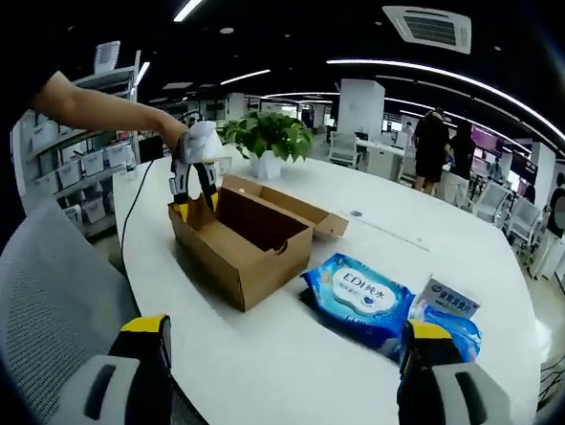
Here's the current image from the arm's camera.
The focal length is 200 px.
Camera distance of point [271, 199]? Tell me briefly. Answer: The estimated depth of point [271, 199] from the camera is 0.599 m.
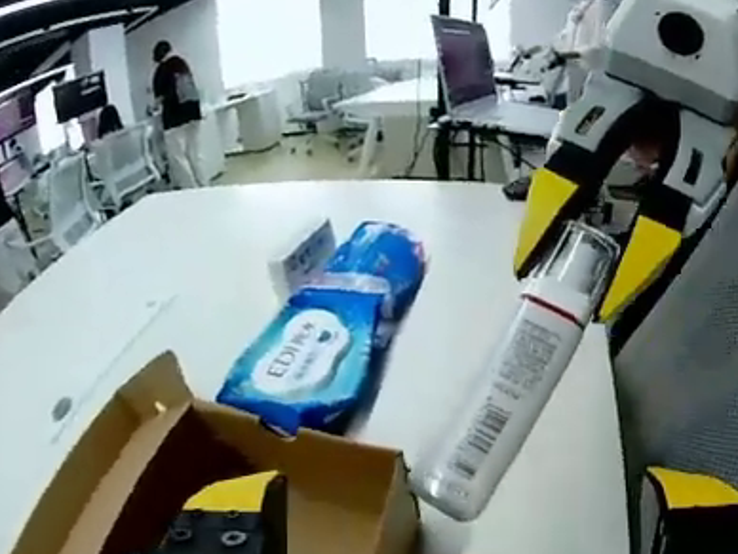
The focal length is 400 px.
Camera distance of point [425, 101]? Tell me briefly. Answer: The estimated depth of point [425, 101] from the camera is 2.027 m.
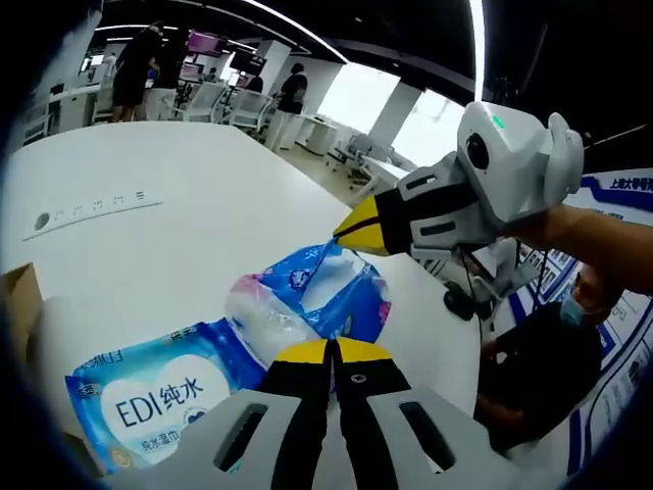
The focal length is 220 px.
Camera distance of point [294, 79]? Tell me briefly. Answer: The estimated depth of point [294, 79] from the camera is 2.410 m.
